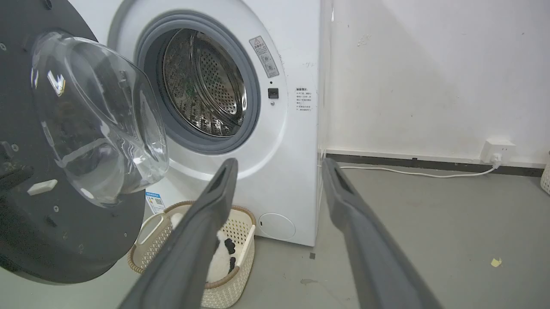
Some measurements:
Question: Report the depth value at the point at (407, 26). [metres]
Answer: 0.734 metres.

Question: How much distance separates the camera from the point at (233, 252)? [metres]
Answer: Estimated at 0.585 metres.

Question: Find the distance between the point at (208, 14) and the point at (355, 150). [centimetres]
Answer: 83.7 centimetres

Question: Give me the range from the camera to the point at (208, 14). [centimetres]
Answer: 41.3 centimetres.

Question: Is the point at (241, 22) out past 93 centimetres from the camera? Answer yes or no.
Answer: no

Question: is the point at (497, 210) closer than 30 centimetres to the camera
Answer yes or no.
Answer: no

